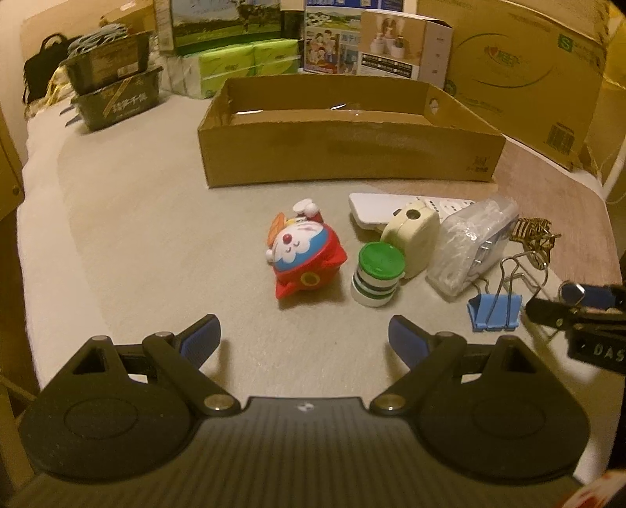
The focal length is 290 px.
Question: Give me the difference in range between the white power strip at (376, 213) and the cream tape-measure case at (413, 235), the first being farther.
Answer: 47 mm

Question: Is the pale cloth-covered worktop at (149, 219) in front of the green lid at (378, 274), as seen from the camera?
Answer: No

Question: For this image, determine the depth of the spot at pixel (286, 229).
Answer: 175 mm

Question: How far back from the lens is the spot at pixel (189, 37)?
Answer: 429 mm

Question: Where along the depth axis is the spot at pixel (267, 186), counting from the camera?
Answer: 276 mm

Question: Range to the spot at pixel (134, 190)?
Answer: 275 mm

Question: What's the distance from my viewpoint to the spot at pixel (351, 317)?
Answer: 181 mm

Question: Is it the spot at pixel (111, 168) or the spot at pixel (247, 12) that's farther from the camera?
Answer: The spot at pixel (247, 12)

